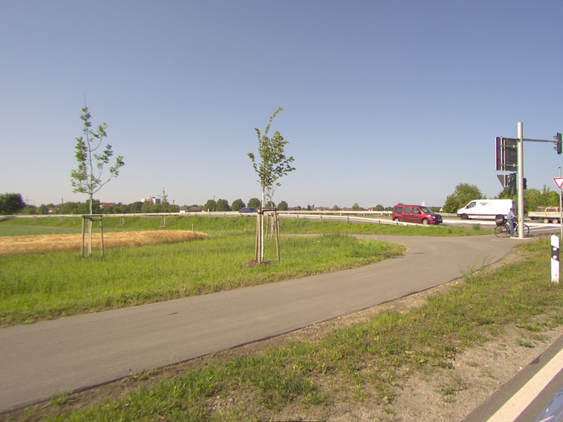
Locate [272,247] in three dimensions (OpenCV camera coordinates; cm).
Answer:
(-41, 166, 1669)

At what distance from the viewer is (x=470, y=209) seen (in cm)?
3819

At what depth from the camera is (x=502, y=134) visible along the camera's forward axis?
18.1 meters

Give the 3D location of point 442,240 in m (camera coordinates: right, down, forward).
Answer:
(8.58, 1.51, 18.23)

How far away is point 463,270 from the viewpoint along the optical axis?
9194 mm

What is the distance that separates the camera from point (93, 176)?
15.0m

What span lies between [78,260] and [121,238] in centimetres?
794

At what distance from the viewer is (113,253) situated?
49.3ft

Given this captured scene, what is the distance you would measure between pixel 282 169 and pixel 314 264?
10.5 feet

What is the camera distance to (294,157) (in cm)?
1145

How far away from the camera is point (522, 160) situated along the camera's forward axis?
18.1 meters

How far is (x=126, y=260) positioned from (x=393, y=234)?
1712 centimetres

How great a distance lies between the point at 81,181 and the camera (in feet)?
49.6

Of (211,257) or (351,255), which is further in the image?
(211,257)

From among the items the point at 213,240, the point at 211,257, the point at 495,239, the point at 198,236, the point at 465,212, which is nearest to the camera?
the point at 211,257

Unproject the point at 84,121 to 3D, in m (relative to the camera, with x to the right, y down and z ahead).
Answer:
(-7.54, -3.34, 13.78)

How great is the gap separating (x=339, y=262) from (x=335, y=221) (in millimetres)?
25256

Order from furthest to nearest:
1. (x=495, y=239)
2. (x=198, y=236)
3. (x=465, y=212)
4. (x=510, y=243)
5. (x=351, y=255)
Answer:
(x=465, y=212), (x=198, y=236), (x=495, y=239), (x=510, y=243), (x=351, y=255)

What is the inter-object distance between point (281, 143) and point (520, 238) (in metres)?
14.3

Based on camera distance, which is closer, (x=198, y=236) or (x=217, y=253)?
(x=217, y=253)

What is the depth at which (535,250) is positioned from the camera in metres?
13.2

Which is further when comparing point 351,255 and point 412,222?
point 412,222

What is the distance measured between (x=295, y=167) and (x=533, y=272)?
699 cm
